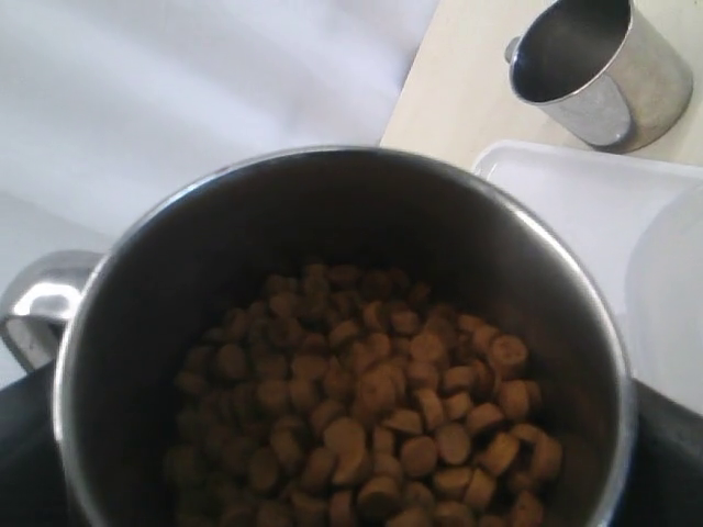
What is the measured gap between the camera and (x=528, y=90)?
0.343 meters

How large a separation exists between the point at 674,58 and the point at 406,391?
0.321 meters

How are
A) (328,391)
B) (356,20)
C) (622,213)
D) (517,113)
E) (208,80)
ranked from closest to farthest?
1. (328,391)
2. (622,213)
3. (517,113)
4. (208,80)
5. (356,20)

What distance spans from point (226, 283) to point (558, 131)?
35.6 cm

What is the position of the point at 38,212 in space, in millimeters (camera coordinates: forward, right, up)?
(457, -260, 22)

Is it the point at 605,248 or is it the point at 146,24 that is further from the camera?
the point at 146,24

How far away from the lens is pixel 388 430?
0.076 meters

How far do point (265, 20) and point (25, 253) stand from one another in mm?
299

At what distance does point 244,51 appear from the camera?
20.37 inches

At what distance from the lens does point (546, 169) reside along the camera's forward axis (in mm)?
395

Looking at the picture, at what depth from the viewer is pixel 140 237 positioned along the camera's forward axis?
3.42 inches

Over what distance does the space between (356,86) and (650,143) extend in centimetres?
31.9

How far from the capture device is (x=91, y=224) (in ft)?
1.566

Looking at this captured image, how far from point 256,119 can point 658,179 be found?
356mm

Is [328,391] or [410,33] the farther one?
[410,33]

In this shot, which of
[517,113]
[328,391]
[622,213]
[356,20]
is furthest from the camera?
[356,20]

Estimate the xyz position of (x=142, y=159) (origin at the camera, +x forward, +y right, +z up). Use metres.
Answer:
(0.488, -0.186, 0.071)

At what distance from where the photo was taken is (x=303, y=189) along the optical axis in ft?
0.326

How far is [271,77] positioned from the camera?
534 millimetres

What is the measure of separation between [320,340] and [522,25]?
459mm

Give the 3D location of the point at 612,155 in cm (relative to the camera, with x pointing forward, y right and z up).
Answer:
(35.0, 16.9, 5.4)

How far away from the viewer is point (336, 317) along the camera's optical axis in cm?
10.4

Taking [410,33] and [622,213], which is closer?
[622,213]
